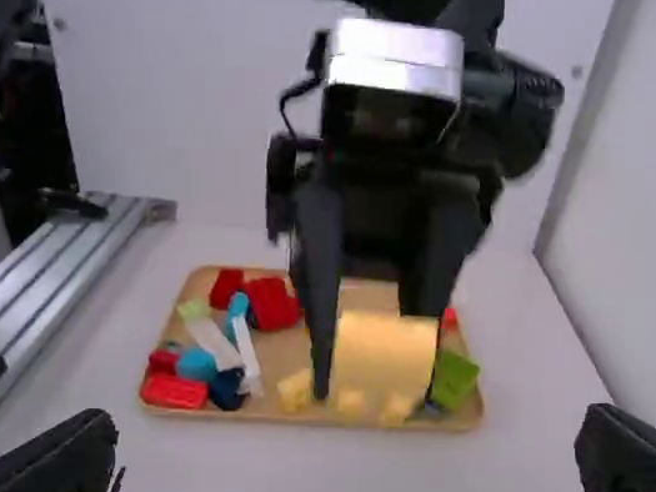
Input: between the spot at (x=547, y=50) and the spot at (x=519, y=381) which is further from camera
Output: the spot at (x=547, y=50)
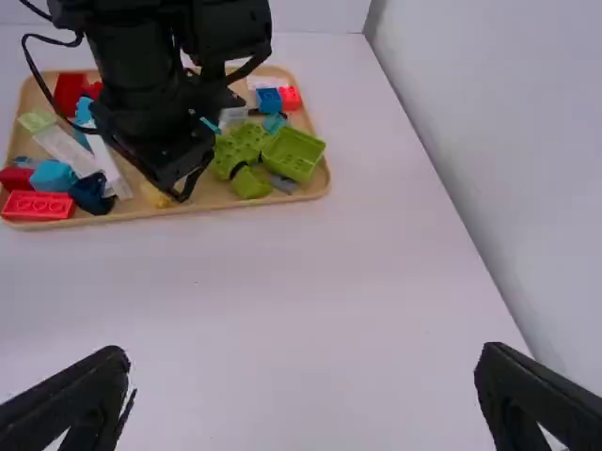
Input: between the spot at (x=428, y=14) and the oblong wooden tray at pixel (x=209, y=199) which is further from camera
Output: the spot at (x=428, y=14)
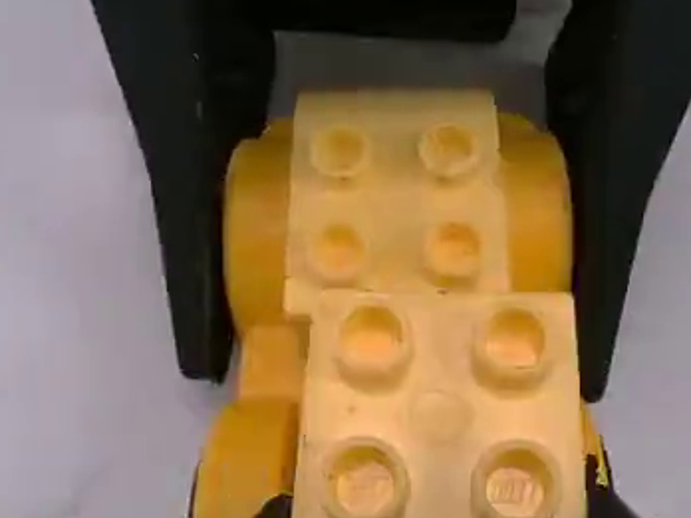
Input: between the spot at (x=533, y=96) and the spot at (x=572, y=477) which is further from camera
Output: the spot at (x=533, y=96)
